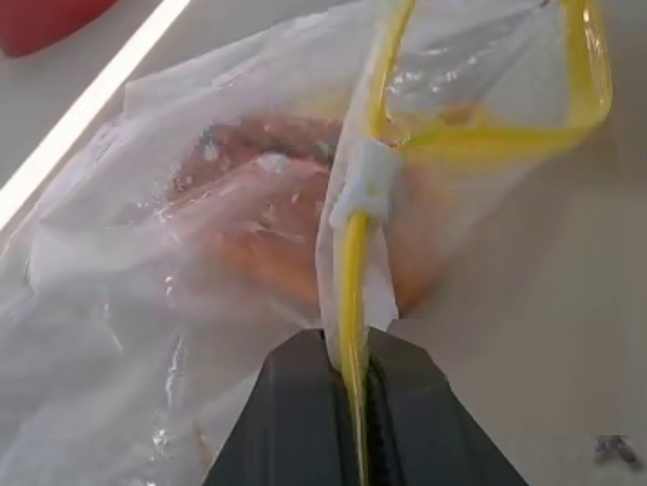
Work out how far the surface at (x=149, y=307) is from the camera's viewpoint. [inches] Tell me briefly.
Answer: The camera is 7.0 in from the surface at (x=149, y=307).
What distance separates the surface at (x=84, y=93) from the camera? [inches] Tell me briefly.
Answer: About 14.2 in from the camera.
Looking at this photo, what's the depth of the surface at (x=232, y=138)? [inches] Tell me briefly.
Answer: Maybe 7.8 in.
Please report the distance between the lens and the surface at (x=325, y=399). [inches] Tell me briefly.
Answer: The surface at (x=325, y=399) sits about 3.0 in away.
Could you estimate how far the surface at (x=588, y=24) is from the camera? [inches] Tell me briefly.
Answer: 7.1 in, roughly.
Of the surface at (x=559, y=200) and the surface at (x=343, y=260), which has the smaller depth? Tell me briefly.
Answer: The surface at (x=343, y=260).
